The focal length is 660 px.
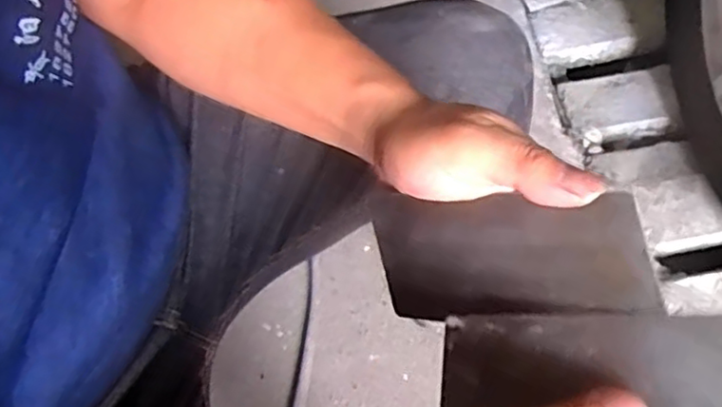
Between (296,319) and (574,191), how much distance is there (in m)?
0.672

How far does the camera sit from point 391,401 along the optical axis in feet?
2.739

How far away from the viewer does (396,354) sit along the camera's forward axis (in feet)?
2.828

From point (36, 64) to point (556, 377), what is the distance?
0.260 m

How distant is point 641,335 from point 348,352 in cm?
62.5

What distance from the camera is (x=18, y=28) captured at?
26.2cm

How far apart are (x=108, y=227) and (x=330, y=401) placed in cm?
55.5

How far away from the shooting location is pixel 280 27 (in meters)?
0.354

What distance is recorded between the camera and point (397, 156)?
0.297 m

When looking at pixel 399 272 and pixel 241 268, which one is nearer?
pixel 399 272

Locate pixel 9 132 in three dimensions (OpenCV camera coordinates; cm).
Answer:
(-14.3, -2.9, 26.6)

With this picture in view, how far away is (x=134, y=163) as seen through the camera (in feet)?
1.259

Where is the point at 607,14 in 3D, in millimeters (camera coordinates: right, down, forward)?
(448, -343, 1191)

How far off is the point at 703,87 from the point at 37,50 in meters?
1.039

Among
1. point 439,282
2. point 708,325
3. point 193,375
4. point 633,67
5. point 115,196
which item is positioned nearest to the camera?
point 708,325

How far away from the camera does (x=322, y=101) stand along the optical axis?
34.7cm

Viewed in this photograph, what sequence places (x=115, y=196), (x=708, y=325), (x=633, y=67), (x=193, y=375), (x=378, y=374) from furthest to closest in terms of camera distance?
(x=633, y=67) > (x=378, y=374) > (x=193, y=375) > (x=115, y=196) > (x=708, y=325)

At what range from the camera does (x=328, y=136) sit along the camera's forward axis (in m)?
0.365

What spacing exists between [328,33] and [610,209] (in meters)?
0.173

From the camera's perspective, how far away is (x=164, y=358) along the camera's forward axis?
0.470 m

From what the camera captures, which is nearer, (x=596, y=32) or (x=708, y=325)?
(x=708, y=325)

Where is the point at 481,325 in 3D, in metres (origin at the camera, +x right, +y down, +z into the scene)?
(0.057, 0.058, 0.310)
